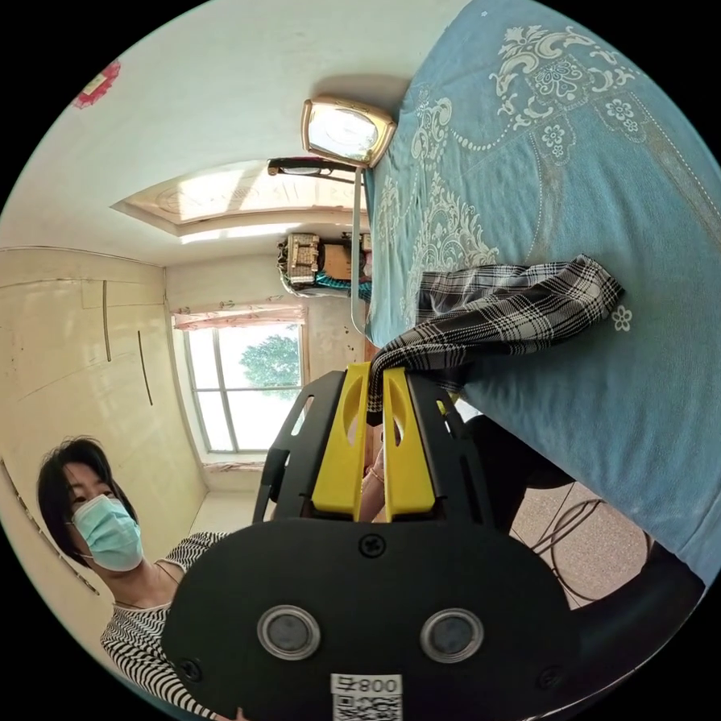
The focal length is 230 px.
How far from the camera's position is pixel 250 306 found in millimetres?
3283

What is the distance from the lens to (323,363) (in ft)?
12.388

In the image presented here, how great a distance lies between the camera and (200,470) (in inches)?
149.75

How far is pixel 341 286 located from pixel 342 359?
1.334m

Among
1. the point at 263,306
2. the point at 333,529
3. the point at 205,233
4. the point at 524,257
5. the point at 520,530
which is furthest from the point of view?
the point at 263,306

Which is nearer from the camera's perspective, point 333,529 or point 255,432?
point 333,529

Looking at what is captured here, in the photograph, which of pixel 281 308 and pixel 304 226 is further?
pixel 281 308

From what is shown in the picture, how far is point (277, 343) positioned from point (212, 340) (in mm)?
1247

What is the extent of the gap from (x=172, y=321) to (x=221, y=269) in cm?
127.5

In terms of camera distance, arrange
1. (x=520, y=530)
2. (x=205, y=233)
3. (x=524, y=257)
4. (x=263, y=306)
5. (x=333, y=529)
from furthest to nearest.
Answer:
(x=263, y=306) → (x=205, y=233) → (x=520, y=530) → (x=524, y=257) → (x=333, y=529)

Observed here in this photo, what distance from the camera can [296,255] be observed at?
8.038ft

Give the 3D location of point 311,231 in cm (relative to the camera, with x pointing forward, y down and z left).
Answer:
(242.4, -151.9, 59.3)

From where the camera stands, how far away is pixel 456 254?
1.489 feet

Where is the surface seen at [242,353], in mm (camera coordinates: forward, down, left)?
(3714, -145, 2088)

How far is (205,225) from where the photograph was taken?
194.7cm

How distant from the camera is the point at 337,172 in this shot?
47.92 inches

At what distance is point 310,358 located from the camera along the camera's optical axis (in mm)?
3718

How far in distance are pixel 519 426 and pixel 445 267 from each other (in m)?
0.397

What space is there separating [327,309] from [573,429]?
11.617 ft

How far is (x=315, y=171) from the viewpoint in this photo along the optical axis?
1.193m

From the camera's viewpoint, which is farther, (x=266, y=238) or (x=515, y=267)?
(x=266, y=238)

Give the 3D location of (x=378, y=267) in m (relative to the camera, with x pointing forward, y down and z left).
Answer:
(1.075, -0.460, -0.083)

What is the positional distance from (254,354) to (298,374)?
0.848 m
